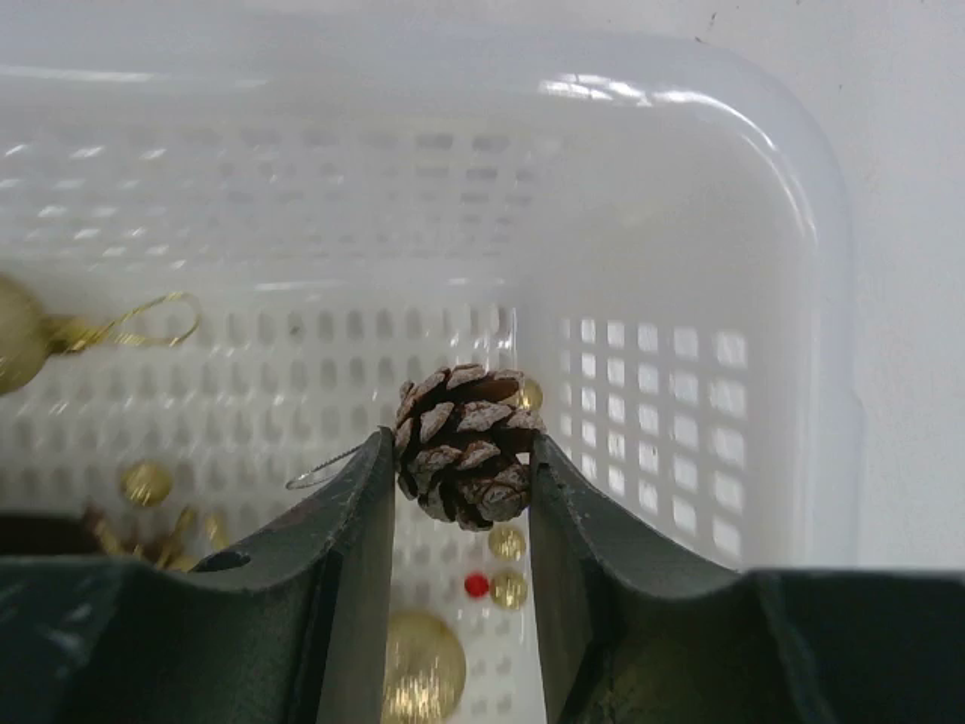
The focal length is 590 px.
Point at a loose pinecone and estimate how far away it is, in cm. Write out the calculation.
Pixel: (465, 441)
Edge pixels: (449, 521), (481, 365)
Size in pixels = √((481 − 449)² + (521 − 365)²) = 159 px
Physical size ≈ 3.8 cm
Depth = focal length × physical size ÷ size in pixels = 590 × 3.8 ÷ 159 = 14.1 cm
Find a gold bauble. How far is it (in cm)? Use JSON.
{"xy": [419, 664], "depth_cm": 18.2}
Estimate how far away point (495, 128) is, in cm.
10.4
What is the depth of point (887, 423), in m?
0.23
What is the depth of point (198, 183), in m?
0.12
